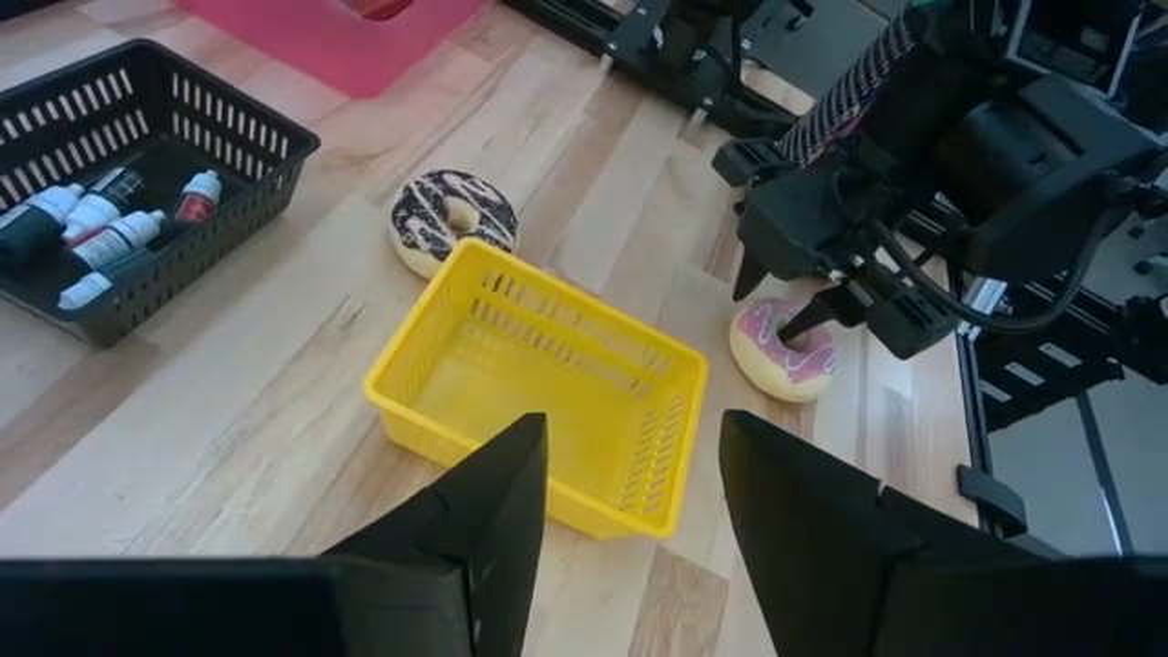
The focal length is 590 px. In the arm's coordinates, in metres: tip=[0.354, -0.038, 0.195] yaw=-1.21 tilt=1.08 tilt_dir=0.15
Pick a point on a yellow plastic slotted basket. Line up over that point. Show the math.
Yellow plastic slotted basket: at (541, 395)
Spot straight below the gripper: below the picture
Offset right in the picture: about 0.034 m
Offset up in the picture: about 0.141 m
Picture right, in the arm's axes = (cos(yaw), sin(yaw)) = (cos(-1.21), sin(-1.21)) = (0.353, -0.936)
Picture up, in the arm's axes = (-sin(yaw), cos(yaw)) = (0.936, 0.353)
Move = offset right * picture right + offset up * picture up = 0.034 * (0.353, -0.936) + 0.141 * (0.936, 0.353) = (0.144, 0.018) m
Target = tip + move = (0.354, -0.038) + (0.144, 0.018) = (0.498, -0.020) m
Length of the move = sqrt(0.144^2 + 0.018^2) = 0.145 m
Lined up before moving (within 0.02 m)? 0.145 >= 0.02, so no
